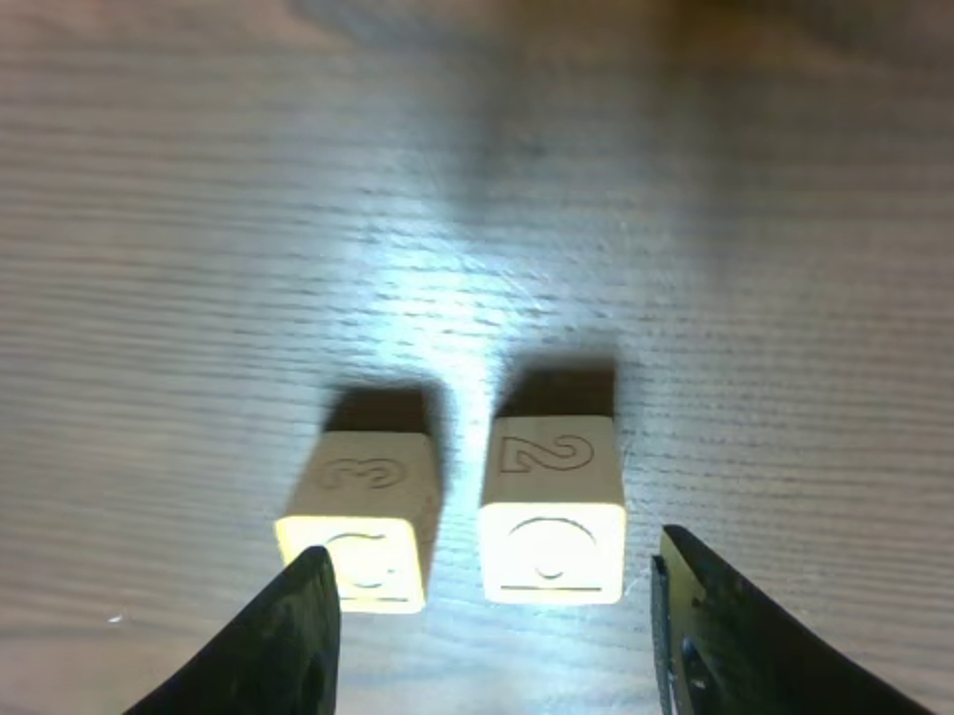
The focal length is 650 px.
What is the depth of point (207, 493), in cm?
17.7
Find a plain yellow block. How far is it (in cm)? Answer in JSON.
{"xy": [362, 507], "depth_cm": 13.8}
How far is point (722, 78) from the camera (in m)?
0.113
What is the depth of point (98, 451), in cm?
17.3
